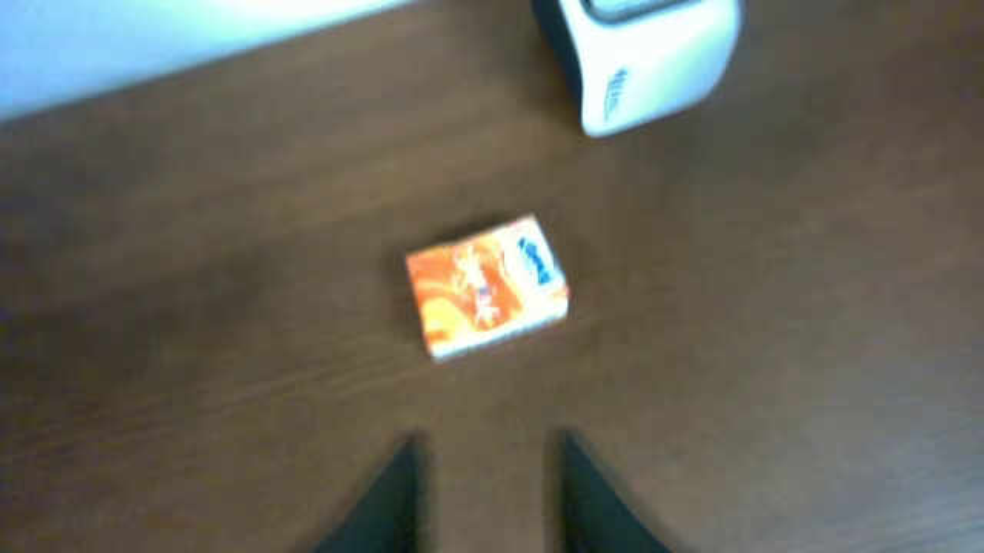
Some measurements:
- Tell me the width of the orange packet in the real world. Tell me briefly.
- I'd put it at 7.1 cm.
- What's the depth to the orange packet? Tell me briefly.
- Maybe 24.8 cm.
